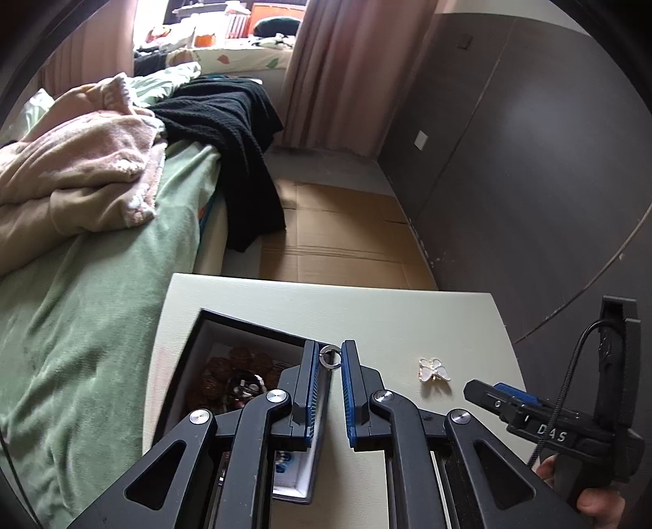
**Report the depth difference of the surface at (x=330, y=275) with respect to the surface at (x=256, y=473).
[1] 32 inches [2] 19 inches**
[1] 32 inches

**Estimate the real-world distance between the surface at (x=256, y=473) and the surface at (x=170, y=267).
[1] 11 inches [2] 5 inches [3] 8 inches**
[1] 11 inches

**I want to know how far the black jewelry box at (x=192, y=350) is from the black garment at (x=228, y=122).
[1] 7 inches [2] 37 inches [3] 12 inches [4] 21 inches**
[4] 21 inches

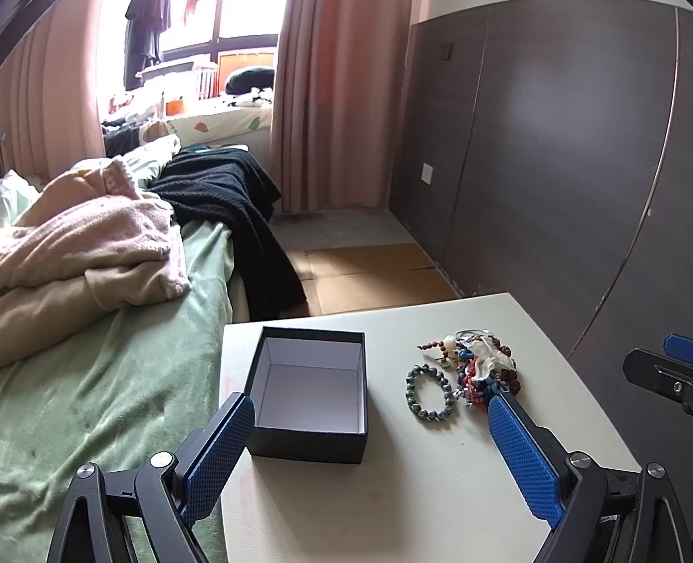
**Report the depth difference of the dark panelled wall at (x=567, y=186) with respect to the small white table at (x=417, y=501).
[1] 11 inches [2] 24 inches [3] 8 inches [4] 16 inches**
[4] 16 inches

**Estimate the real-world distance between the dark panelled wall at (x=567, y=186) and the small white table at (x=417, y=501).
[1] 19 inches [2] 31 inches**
[2] 31 inches

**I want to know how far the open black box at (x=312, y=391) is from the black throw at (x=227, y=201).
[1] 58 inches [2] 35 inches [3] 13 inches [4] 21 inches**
[4] 21 inches

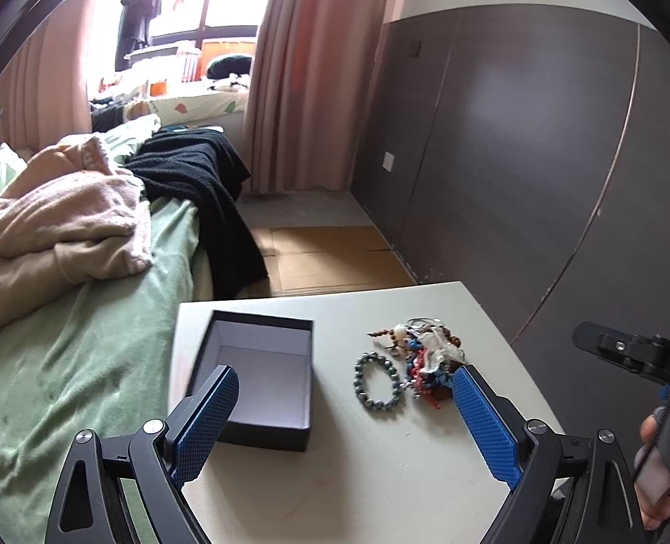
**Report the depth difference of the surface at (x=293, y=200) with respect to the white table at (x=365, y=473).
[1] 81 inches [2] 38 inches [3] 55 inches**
[3] 55 inches

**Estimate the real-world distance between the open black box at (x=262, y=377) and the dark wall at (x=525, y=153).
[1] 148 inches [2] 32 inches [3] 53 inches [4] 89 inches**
[2] 32 inches

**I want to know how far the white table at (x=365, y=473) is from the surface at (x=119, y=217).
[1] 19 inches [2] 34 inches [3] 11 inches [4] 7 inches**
[1] 19 inches

